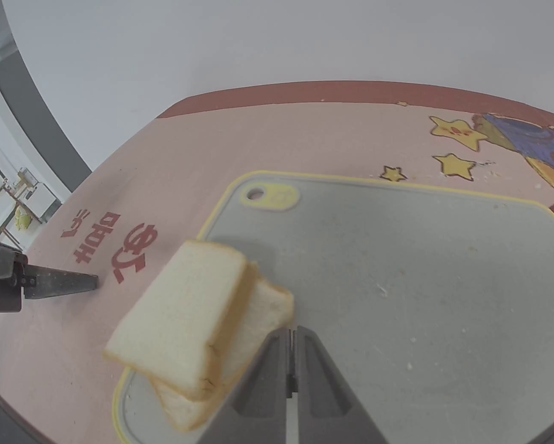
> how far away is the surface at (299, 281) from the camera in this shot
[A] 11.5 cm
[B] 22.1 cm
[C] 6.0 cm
[A] 11.5 cm
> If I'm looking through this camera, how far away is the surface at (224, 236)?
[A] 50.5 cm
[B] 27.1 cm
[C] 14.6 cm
[C] 14.6 cm
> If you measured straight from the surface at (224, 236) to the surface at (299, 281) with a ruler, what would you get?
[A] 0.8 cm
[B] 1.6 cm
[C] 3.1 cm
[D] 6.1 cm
[D] 6.1 cm
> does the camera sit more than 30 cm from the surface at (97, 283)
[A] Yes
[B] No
[B] No
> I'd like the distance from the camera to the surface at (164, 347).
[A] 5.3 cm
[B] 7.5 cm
[B] 7.5 cm
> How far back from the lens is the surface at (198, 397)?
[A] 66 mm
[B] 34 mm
[A] 66 mm
